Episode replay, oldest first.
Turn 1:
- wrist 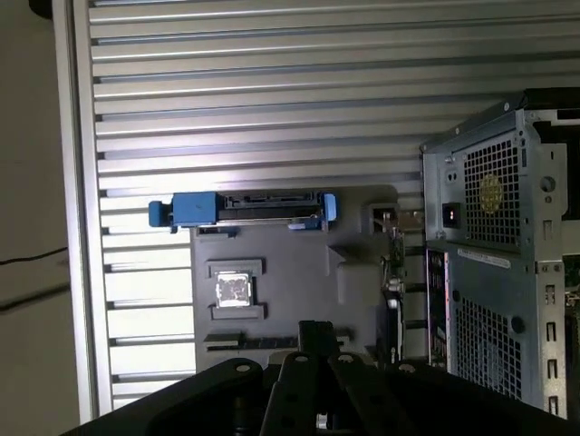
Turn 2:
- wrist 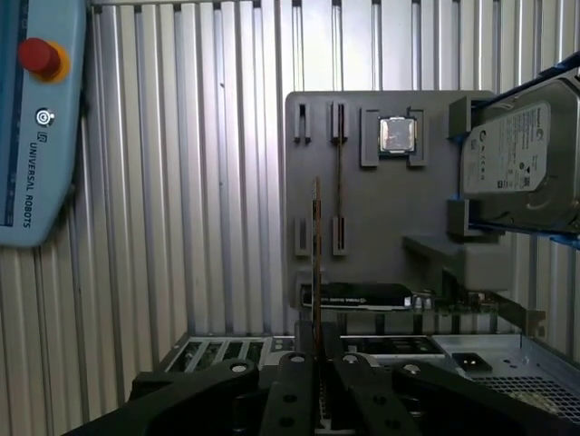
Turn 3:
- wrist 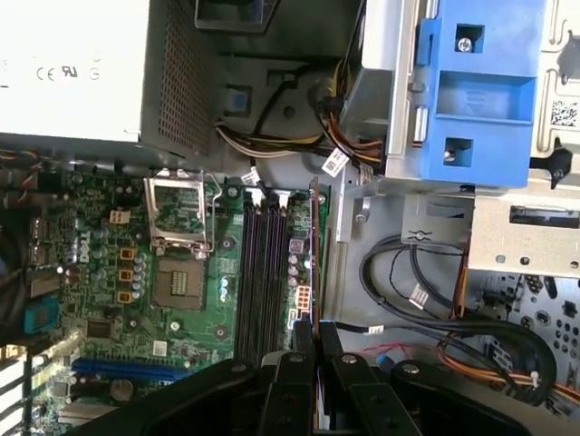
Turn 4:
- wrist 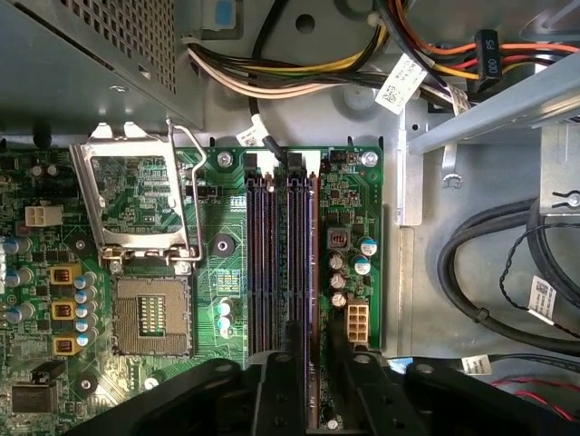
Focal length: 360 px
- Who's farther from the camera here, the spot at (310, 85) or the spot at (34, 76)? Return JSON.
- {"answer": "spot at (310, 85)"}
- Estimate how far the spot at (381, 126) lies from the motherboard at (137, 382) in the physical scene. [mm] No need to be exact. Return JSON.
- {"answer_mm": 187}
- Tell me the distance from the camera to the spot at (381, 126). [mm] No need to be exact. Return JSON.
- {"answer_mm": 187}
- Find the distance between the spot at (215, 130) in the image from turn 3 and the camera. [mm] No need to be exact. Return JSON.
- {"answer_mm": 278}
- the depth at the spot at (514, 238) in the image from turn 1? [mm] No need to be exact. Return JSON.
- {"answer_mm": 250}
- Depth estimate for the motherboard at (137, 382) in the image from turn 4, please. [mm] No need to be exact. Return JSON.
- {"answer_mm": 189}
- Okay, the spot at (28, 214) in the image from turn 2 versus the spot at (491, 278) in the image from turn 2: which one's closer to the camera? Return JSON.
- {"answer": "spot at (491, 278) in the image from turn 2"}
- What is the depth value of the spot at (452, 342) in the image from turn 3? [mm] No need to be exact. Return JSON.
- {"answer_mm": 259}
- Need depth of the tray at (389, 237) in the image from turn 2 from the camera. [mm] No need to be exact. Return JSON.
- {"answer_mm": 357}
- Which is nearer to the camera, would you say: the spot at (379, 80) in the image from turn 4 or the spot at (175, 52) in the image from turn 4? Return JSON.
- {"answer": "spot at (175, 52) in the image from turn 4"}
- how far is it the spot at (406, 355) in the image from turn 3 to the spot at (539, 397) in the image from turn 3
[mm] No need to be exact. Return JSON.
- {"answer_mm": 106}
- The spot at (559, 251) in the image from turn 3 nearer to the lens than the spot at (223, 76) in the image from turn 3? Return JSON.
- {"answer": true}
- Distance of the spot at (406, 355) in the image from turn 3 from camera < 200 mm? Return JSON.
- {"answer": false}
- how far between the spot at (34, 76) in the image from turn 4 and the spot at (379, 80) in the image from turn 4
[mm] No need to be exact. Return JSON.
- {"answer_mm": 138}
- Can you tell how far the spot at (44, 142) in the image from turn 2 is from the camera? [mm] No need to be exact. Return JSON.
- {"answer_mm": 325}
